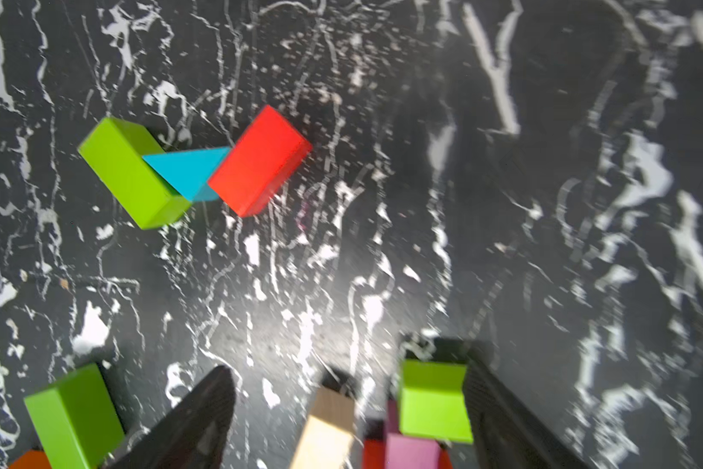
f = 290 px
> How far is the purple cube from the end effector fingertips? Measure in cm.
The fingertips are 12.0 cm from the purple cube.
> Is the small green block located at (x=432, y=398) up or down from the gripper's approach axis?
It's down.
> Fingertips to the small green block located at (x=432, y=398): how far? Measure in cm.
Estimated at 10.1 cm.
